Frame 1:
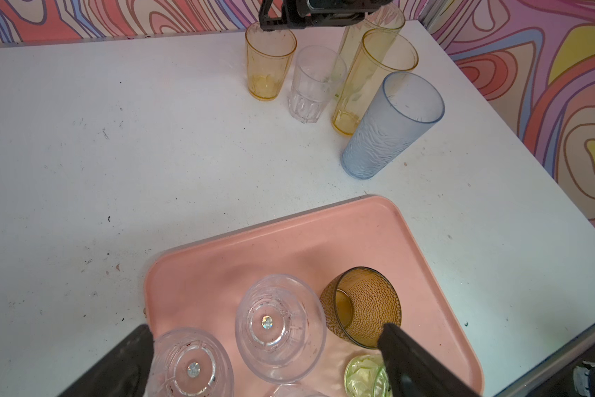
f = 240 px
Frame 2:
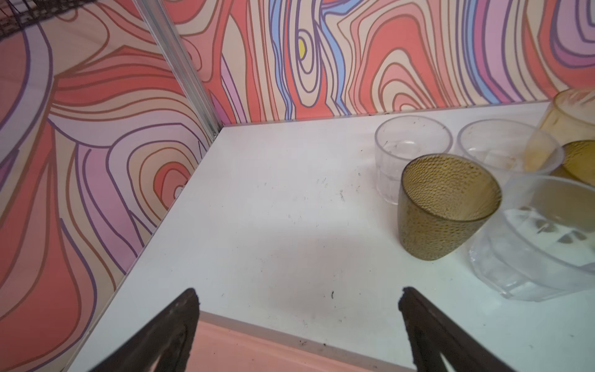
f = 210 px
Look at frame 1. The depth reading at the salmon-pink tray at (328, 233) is 13.9 inches.
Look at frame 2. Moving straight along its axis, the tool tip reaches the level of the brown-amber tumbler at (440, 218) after 3.2 inches.
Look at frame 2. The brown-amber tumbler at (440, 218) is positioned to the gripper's right.
